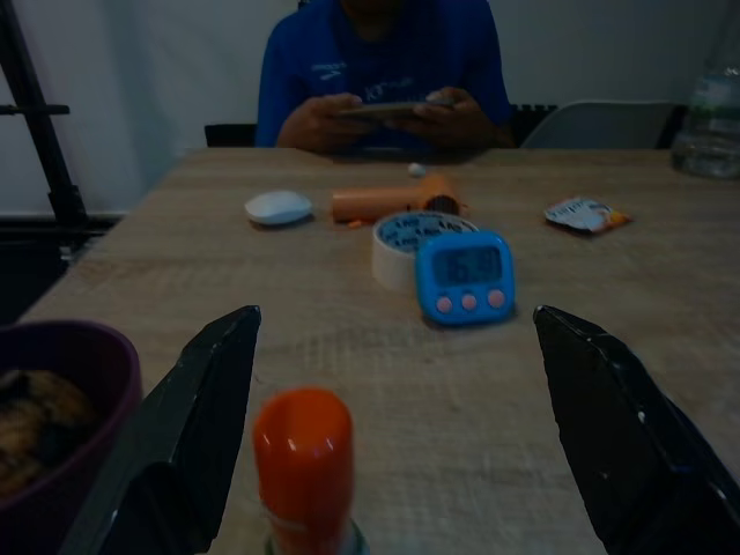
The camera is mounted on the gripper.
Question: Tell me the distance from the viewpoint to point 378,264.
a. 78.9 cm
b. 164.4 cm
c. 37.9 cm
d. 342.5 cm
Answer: c

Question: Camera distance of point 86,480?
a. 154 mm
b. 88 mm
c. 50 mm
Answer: a

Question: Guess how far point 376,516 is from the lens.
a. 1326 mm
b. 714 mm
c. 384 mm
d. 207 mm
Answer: d

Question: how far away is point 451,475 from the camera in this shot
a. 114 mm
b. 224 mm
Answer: b

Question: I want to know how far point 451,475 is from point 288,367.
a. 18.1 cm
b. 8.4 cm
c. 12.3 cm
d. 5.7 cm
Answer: c

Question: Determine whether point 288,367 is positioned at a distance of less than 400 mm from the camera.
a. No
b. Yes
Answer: b

